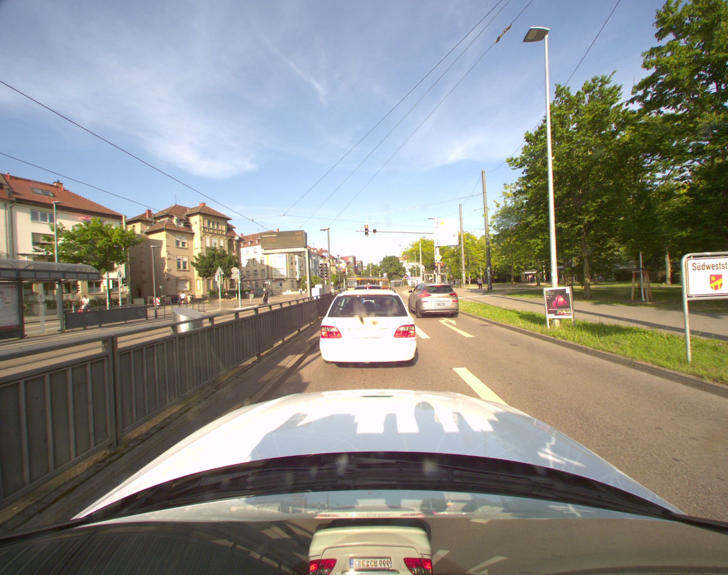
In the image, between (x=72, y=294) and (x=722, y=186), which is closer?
(x=722, y=186)

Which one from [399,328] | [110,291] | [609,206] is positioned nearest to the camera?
[399,328]

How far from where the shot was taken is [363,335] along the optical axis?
4.60 m

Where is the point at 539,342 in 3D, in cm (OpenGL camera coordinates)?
(436, -143, -695)

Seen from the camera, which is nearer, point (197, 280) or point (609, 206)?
point (609, 206)

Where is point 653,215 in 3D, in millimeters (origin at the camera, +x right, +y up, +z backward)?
(12571, 3058, -12054)

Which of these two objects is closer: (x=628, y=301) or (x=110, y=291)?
(x=628, y=301)

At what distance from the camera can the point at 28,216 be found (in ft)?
105

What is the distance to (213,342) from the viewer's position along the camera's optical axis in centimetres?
369

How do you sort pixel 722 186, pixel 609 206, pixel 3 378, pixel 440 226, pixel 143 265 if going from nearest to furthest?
pixel 3 378 → pixel 722 186 → pixel 609 206 → pixel 440 226 → pixel 143 265

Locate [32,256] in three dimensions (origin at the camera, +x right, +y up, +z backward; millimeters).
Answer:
(-39460, 3444, -31907)

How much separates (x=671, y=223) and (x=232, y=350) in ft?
47.3

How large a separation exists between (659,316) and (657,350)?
4.85 m

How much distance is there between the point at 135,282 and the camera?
154 ft

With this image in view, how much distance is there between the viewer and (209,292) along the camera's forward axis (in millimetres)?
47408

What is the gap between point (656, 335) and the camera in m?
5.84

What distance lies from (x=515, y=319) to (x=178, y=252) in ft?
176

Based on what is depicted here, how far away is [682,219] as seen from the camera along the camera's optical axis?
9.41 meters

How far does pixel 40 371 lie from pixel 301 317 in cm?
578

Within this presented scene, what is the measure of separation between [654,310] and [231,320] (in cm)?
1293

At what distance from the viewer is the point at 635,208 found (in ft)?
40.8

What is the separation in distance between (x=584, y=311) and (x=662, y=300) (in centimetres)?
474

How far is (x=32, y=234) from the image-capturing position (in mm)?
32142
